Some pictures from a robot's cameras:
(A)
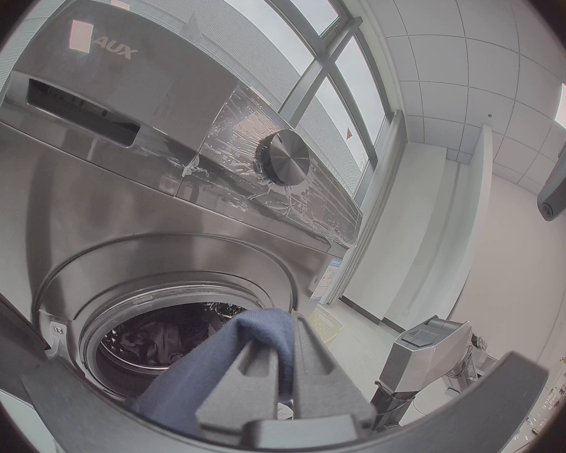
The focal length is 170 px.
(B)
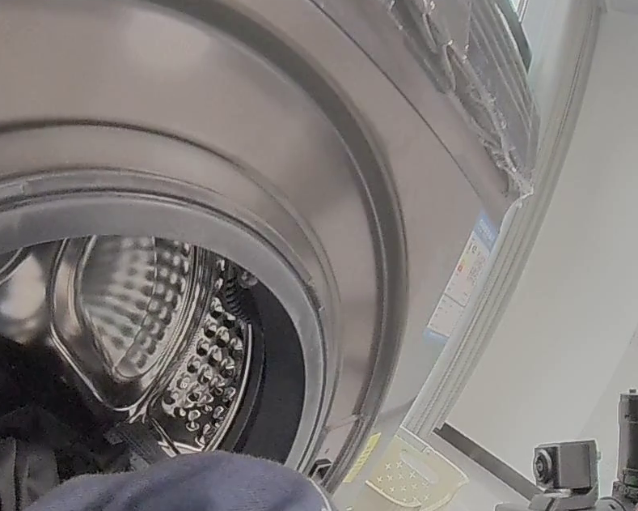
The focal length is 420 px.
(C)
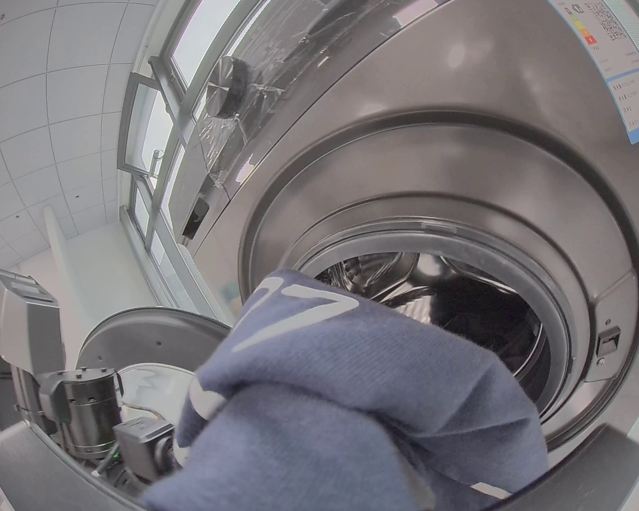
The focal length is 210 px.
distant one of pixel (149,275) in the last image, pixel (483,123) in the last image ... pixel (149,275) in the last image
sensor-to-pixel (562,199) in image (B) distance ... 232.0 centimetres
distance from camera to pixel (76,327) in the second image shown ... 40.6 centimetres
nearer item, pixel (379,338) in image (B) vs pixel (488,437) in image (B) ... pixel (379,338) in image (B)
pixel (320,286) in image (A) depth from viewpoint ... 35.5 centimetres
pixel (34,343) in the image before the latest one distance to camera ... 37.2 centimetres
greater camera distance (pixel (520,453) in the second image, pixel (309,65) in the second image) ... pixel (520,453) in the second image
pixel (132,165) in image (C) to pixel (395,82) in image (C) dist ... 333.9 centimetres
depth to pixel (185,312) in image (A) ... 41.5 centimetres
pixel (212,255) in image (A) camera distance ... 16.9 centimetres
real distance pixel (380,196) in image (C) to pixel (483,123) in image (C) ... 7.9 centimetres
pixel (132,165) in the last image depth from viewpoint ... 202.4 centimetres
